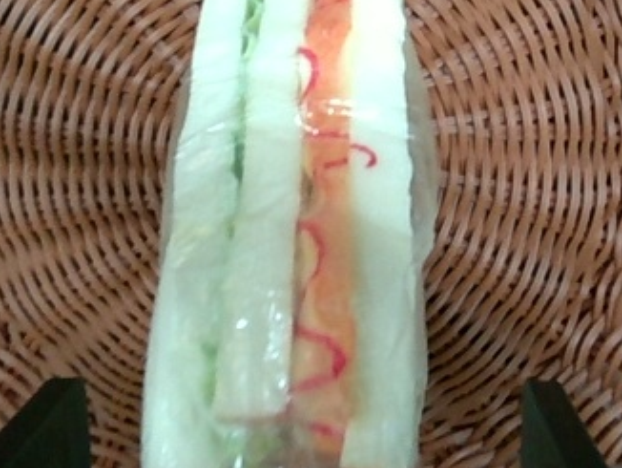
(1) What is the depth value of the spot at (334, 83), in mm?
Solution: 148 mm, roughly.
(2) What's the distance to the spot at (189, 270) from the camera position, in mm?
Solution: Around 138 mm.
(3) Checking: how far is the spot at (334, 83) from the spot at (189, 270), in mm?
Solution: Best guess: 46 mm.
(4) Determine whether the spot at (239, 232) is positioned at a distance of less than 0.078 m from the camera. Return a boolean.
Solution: false
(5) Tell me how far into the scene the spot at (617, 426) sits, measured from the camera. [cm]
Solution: The camera is 21.4 cm from the spot at (617, 426).
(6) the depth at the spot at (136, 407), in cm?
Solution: I'd say 25.9 cm.
